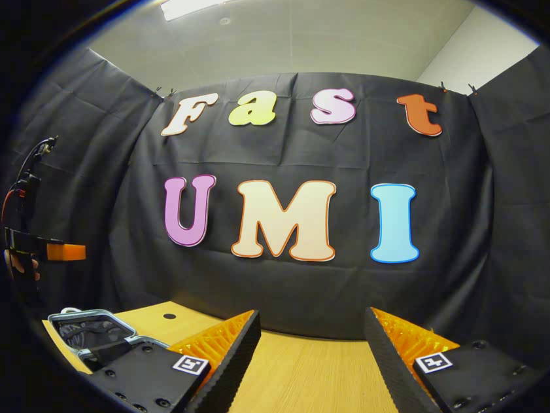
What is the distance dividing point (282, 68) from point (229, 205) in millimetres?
2065

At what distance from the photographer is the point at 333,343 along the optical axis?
0.55 m

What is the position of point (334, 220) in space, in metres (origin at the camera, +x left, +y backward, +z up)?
(-0.194, -0.662, -0.051)

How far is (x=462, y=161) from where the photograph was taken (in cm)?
57.5

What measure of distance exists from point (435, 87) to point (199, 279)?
5.023 ft

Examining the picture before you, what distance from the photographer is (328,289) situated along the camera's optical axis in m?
0.61

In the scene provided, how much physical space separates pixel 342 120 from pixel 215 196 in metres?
0.60

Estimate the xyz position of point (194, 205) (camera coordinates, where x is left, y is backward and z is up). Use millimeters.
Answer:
(316, -776, 9)

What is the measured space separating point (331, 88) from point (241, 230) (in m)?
0.81

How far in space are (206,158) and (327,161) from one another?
0.50 meters

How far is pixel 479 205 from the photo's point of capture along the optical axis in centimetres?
52.3

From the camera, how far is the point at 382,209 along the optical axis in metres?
0.63

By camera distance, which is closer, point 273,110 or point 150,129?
point 273,110

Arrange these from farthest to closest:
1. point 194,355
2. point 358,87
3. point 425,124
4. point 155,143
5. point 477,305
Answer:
1. point 155,143
2. point 358,87
3. point 425,124
4. point 477,305
5. point 194,355

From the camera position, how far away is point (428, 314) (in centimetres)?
50.5

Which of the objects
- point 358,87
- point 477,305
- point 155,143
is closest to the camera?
point 477,305

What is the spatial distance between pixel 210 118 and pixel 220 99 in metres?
0.16

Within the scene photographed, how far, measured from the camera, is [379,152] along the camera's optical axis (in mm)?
679

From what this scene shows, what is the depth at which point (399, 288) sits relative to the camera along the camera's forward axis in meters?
0.55

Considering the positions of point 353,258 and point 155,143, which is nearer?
point 353,258

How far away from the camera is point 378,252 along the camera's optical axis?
59.9cm

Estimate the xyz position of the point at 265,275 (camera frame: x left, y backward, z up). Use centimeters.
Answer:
(3.8, -67.5, -26.2)
